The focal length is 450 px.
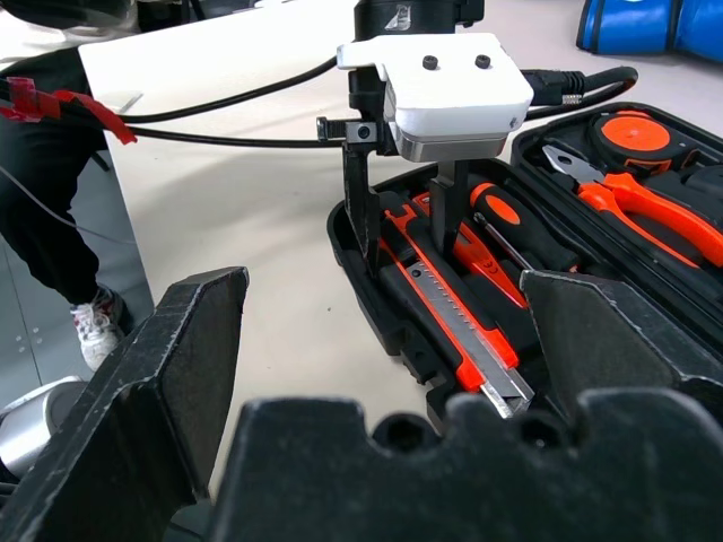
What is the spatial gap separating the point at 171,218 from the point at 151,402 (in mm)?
300

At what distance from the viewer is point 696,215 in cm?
26.9

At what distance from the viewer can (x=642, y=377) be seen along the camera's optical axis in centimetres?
6.3

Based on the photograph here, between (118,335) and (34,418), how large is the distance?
77.6 centimetres

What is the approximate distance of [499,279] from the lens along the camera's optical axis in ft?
0.822

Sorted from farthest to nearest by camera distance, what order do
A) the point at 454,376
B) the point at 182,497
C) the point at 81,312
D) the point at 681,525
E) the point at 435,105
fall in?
the point at 81,312
the point at 454,376
the point at 435,105
the point at 182,497
the point at 681,525

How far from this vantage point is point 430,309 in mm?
233

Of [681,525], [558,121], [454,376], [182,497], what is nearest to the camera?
[681,525]

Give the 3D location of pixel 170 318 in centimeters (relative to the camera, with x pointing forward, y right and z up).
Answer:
(6.7, -2.8, -0.8)

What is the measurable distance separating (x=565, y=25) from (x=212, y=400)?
0.608 metres

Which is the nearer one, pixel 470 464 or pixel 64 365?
pixel 470 464

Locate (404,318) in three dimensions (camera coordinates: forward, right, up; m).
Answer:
(0.241, 0.026, -0.027)

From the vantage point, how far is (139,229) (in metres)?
0.328

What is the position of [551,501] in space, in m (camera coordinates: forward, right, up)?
(0.042, 0.019, -0.022)

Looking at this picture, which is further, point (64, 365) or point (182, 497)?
point (64, 365)

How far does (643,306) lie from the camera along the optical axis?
0.228ft

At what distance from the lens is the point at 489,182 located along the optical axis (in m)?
0.312

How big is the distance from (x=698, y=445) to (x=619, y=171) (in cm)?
30.7

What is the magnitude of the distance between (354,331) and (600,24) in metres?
0.427

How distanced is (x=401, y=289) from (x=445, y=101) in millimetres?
119

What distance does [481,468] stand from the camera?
0.149 feet

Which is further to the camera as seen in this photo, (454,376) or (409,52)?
(454,376)

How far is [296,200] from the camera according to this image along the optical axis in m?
0.336
